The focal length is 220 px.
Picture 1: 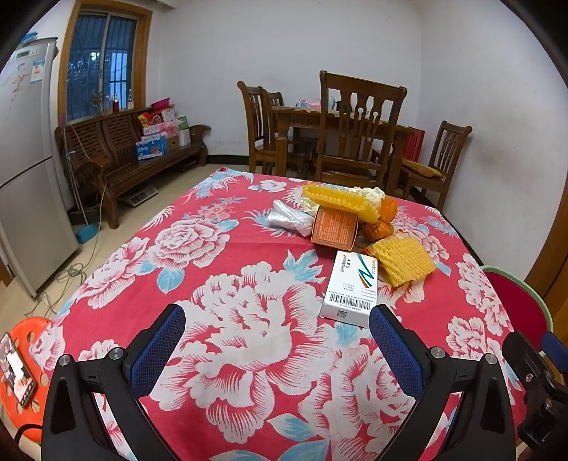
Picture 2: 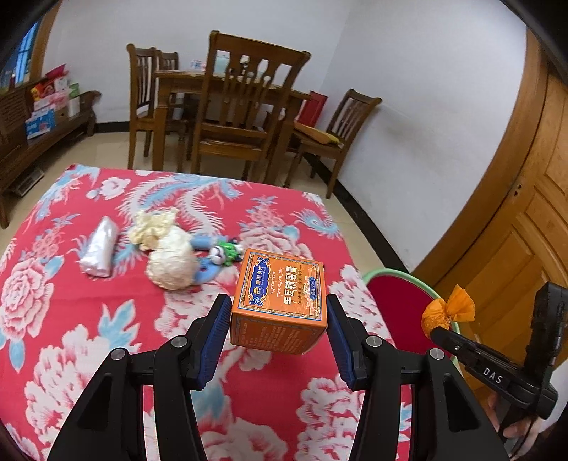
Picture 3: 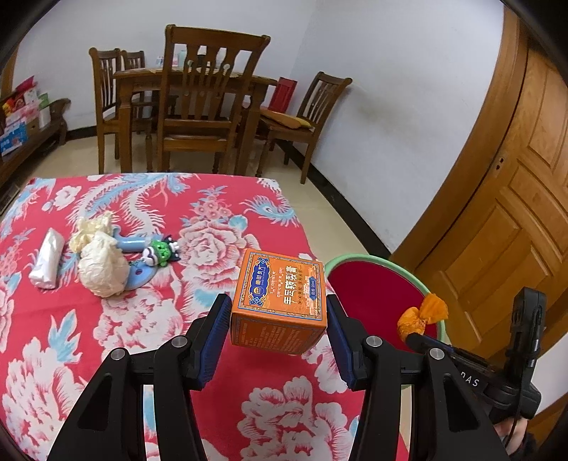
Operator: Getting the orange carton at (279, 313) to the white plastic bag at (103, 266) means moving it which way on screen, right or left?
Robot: Left.
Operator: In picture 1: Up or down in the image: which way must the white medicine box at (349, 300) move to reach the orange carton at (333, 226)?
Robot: Up.
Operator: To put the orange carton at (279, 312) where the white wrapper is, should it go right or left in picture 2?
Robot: Left.
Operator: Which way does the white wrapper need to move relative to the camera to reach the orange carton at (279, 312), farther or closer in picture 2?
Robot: Closer.
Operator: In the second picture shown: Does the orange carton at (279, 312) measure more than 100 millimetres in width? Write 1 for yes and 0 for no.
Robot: 0
